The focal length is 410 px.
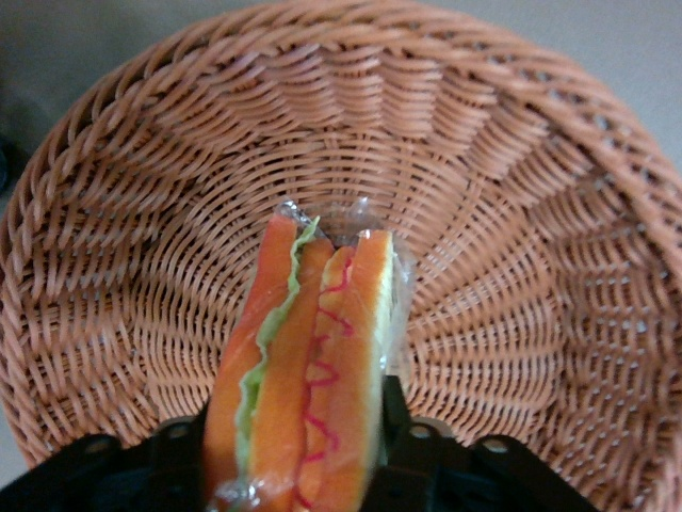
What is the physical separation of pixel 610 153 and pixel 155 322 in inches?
8.17

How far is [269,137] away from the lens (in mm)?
177

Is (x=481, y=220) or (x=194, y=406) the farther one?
(x=194, y=406)

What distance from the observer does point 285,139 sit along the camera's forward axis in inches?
7.00

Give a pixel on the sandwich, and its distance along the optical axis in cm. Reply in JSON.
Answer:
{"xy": [303, 368], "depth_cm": 12.0}

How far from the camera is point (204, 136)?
0.166m

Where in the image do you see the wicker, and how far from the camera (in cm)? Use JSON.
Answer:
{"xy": [512, 213], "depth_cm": 18.2}

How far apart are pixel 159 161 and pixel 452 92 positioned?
117 mm

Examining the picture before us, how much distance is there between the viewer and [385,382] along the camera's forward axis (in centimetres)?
14.5

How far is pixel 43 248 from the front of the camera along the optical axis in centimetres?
16.5

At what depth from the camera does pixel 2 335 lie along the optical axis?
6.69 inches

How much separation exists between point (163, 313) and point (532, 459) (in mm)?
174

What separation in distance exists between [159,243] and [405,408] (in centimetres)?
13.8

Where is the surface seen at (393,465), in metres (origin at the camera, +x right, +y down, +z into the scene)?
(0.011, 0.047, 0.095)

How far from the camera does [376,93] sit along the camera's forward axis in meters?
0.152

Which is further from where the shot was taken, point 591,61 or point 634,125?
point 591,61

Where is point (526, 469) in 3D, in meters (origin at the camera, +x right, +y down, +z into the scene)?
(0.043, 0.049, 0.097)

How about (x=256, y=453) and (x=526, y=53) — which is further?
(x=526, y=53)

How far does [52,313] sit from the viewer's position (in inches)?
7.08
